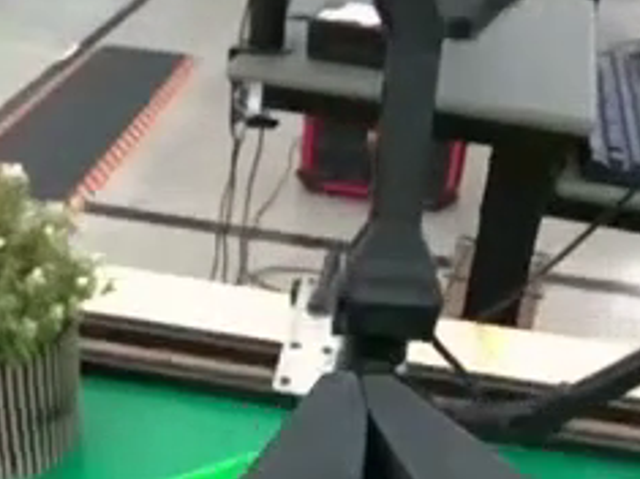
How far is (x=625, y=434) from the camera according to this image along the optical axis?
30.03 inches

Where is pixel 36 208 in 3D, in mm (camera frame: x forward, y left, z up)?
(593, 193, 21)

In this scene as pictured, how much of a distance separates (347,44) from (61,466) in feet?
2.068

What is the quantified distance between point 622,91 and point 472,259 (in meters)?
0.364

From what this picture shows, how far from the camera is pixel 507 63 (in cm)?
110.8

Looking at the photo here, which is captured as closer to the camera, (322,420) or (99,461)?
(322,420)

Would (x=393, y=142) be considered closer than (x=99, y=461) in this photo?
Yes

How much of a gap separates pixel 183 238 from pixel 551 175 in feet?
5.010

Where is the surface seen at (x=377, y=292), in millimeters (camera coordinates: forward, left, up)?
(524, -33, -31)

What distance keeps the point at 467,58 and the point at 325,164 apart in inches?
56.99

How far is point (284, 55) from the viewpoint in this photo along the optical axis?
110.6 centimetres

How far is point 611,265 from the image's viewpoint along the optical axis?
2402 millimetres

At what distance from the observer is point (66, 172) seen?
104.56 inches

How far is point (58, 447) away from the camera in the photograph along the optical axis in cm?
66.6

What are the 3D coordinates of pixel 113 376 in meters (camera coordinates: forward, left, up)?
(0.776, 0.184, -0.122)

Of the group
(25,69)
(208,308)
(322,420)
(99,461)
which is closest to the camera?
(322,420)

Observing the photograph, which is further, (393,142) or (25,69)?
(25,69)

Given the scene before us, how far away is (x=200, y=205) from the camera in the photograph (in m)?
2.535

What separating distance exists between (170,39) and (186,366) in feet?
10.213

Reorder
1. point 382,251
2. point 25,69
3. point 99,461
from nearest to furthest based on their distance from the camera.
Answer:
1. point 382,251
2. point 99,461
3. point 25,69

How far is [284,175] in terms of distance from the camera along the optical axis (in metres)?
2.699

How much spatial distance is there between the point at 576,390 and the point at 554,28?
0.660 meters

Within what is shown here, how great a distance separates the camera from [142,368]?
778 mm
